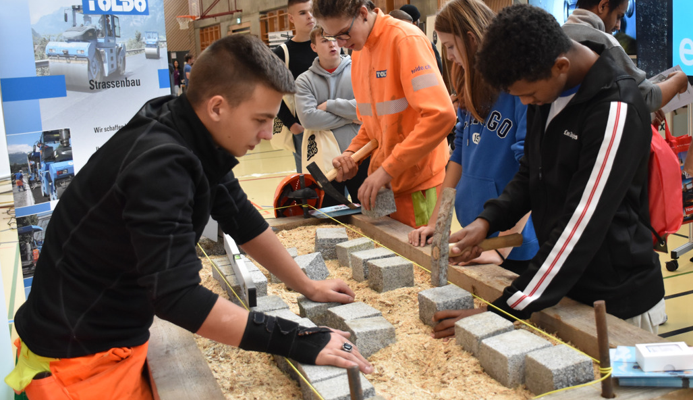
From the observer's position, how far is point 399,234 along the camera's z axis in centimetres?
247

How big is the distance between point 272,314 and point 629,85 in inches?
46.1

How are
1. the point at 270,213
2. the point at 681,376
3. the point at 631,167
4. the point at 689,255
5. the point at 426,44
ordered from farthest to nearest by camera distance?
the point at 270,213 > the point at 689,255 > the point at 426,44 > the point at 631,167 > the point at 681,376

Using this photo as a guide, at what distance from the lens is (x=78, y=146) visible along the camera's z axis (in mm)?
2816

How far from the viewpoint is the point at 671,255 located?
439 cm

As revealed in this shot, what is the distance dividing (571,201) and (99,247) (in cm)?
117

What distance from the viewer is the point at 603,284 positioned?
155cm

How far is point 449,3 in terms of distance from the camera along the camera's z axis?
2083 mm

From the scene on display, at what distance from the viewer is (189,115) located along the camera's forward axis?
4.28 feet

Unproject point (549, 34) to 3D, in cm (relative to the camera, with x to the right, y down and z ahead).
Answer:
(50, -41, 137)

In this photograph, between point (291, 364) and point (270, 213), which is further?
point (270, 213)

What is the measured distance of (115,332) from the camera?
4.43 ft

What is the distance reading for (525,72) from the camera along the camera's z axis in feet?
4.56

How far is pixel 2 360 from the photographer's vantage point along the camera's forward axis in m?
1.76

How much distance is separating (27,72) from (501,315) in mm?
2384

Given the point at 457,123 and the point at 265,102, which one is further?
the point at 457,123

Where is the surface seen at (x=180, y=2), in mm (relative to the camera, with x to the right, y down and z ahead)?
(-7036, -8365, 23369)

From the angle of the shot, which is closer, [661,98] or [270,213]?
[661,98]

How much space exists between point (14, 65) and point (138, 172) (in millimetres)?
1878

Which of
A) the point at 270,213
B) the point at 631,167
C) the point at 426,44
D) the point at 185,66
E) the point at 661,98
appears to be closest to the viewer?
the point at 631,167

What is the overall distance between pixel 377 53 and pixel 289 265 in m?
1.14

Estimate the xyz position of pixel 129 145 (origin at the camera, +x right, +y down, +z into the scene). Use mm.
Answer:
(-483, -121, 1226)

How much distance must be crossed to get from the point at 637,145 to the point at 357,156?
154cm
